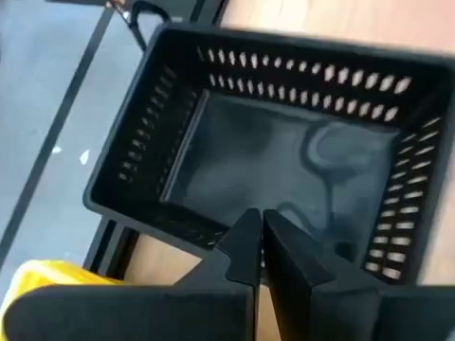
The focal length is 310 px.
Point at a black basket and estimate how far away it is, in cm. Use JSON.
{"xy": [299, 126], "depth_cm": 19.2}
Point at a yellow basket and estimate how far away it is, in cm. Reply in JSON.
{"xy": [39, 274], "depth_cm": 14.4}
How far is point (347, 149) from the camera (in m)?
0.181
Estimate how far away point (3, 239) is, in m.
1.323
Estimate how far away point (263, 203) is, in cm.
18.7
